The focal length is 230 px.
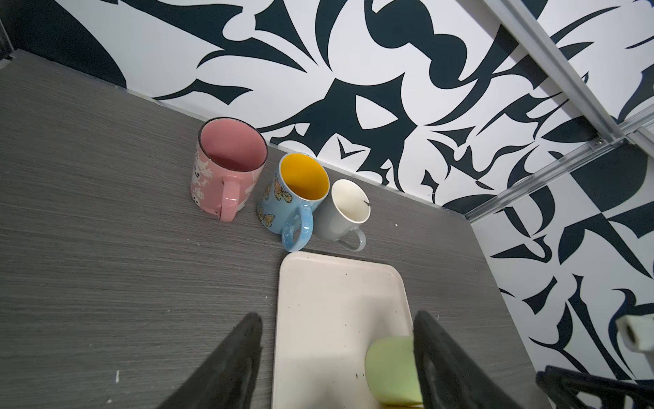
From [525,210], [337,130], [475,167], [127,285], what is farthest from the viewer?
[525,210]

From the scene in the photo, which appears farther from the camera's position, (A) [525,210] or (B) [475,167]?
(A) [525,210]

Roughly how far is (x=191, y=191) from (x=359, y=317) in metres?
0.334

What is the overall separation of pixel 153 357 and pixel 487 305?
73.6cm

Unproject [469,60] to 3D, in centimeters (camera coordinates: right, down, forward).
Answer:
(26.3, -24.8, 44.3)

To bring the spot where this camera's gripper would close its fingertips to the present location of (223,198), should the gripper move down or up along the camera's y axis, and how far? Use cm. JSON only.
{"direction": "up", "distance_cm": 4.9}

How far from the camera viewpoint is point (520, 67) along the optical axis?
46.4 centimetres

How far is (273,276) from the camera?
0.358 metres

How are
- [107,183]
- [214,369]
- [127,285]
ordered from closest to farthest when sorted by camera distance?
[214,369] → [127,285] → [107,183]

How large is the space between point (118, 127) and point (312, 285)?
37.8cm

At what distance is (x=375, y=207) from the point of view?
0.591 m

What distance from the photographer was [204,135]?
11.45 inches

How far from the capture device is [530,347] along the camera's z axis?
67.1cm

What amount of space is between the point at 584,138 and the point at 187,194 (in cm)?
98.0

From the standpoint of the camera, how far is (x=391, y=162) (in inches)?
24.96

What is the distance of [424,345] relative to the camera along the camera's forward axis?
8.4 centimetres

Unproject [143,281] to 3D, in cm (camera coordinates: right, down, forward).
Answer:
(-22.6, 9.4, 27.2)

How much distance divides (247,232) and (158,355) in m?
0.171

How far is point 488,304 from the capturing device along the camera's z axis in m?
0.631

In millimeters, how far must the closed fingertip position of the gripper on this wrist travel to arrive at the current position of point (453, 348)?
45

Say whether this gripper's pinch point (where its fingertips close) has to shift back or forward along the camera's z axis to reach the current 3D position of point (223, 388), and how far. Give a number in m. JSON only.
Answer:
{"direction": "back", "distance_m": 0.029}

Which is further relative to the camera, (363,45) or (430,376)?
(363,45)

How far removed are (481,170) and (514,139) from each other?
0.117 m

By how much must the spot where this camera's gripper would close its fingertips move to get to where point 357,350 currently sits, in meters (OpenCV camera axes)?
(0.039, 0.181, 0.274)

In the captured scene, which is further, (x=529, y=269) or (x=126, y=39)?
(x=529, y=269)

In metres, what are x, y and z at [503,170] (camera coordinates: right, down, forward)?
(0.533, -0.078, 0.717)

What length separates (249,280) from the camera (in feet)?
1.100
